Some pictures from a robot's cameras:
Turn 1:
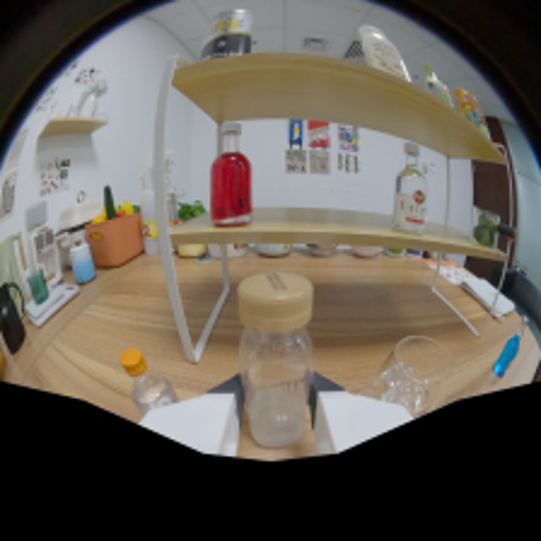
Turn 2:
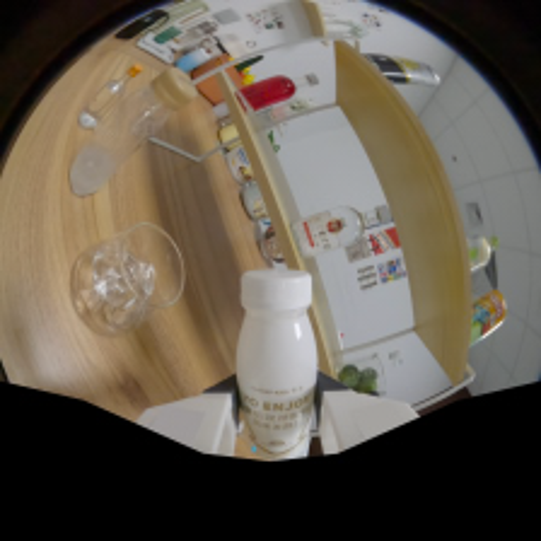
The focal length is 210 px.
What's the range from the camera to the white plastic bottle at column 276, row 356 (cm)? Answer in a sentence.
I'd say 8.8 centimetres.

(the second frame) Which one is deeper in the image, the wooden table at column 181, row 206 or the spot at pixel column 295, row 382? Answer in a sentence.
The wooden table at column 181, row 206 is more distant.

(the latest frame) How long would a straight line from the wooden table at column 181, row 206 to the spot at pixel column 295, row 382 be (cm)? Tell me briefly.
About 31.1 centimetres apart.

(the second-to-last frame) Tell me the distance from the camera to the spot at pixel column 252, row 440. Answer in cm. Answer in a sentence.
I'd estimate 14.2 centimetres.

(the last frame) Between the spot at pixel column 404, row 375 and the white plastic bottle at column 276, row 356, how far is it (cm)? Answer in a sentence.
It's about 275.7 centimetres.

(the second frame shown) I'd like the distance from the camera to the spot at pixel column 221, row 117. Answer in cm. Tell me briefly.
Depth: 58.2 centimetres.

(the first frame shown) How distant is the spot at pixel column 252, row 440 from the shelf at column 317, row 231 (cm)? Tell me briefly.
Around 19.4 centimetres.

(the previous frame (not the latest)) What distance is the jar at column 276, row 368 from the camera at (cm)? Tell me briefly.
Approximately 9.0 centimetres.

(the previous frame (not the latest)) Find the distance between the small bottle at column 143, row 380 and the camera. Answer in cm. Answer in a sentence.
It's 11.5 centimetres away.

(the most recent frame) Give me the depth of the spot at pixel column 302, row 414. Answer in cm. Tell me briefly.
9.4 centimetres.

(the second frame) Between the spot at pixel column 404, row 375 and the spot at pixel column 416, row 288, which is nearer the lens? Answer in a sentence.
The spot at pixel column 416, row 288 is the nearer one.

